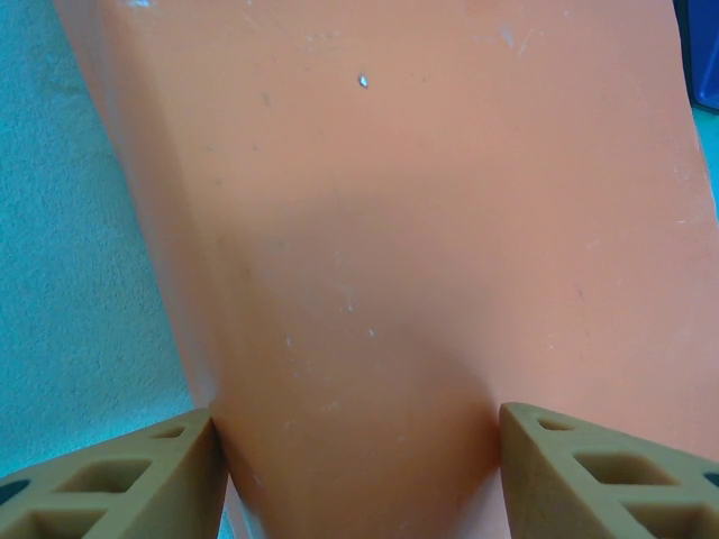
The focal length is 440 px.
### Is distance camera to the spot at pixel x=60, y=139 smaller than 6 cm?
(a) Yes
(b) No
b

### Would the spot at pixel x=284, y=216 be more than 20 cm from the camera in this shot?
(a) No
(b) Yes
a

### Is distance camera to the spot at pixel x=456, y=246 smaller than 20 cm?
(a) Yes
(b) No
a

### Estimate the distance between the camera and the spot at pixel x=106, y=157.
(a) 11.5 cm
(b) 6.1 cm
a

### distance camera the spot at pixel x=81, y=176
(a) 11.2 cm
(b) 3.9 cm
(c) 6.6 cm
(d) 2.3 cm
a

